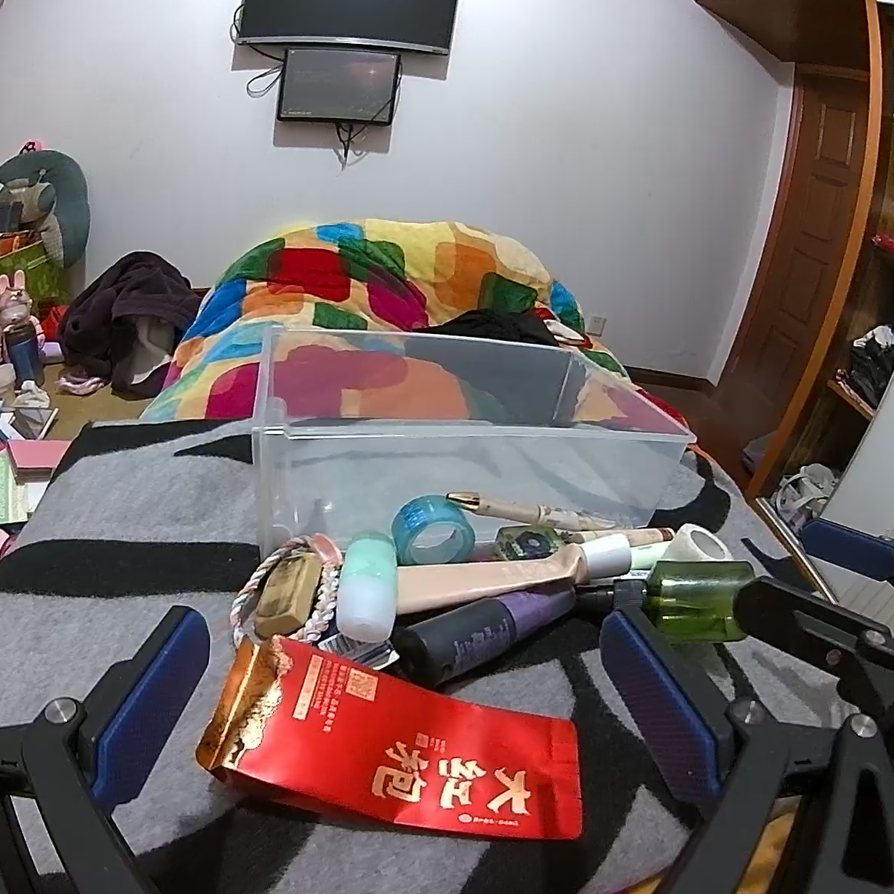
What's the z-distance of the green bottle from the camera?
The green bottle sits about 18.3 cm away.

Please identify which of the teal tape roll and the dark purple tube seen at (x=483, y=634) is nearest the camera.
The nearer one is the dark purple tube.

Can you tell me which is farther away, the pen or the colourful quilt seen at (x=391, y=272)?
That would be the colourful quilt.

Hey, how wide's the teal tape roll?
About 3.9 cm across.

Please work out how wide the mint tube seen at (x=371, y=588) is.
Looks like 2.4 cm.

